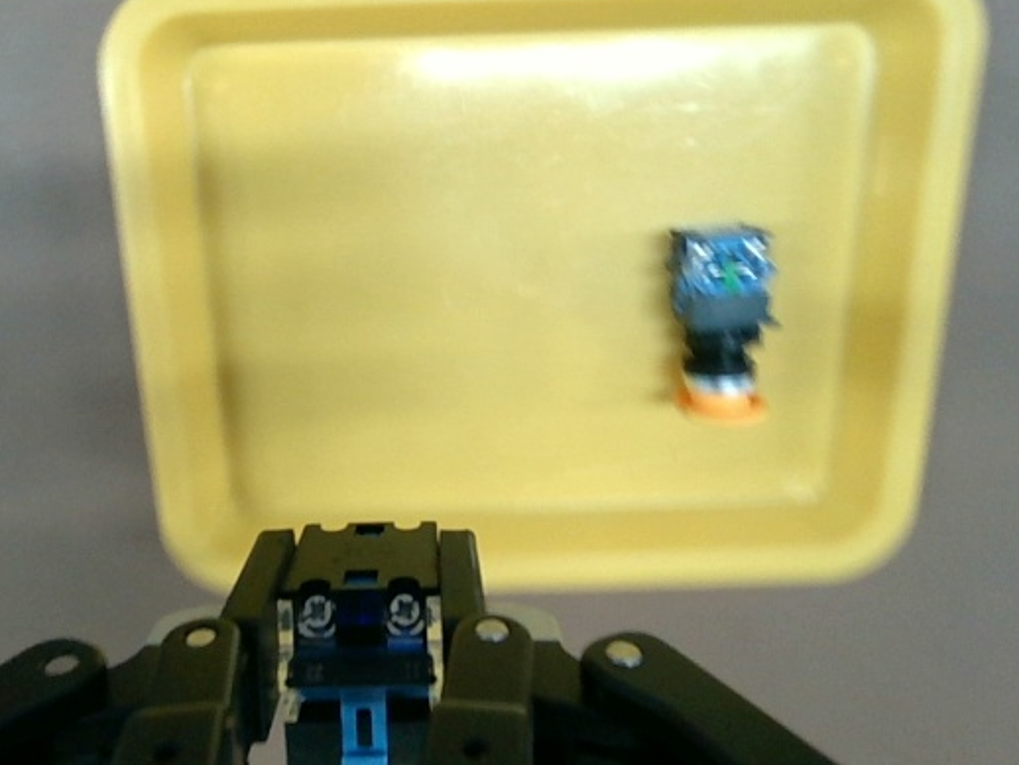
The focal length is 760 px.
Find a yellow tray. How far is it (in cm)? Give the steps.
Location: (404, 183)
Edge pixels: (128, 288), (950, 259)
Size in the image = sqrt((950 - 128)^2 + (288 - 259)^2) = 823 px
Real size ≈ 33.5 cm
Distance = focal length * real size / size in the image = 760 * 33.5 / 823 = 30.9 cm
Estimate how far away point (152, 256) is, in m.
0.316
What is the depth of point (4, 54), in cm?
31.7
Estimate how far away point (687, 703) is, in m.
0.098
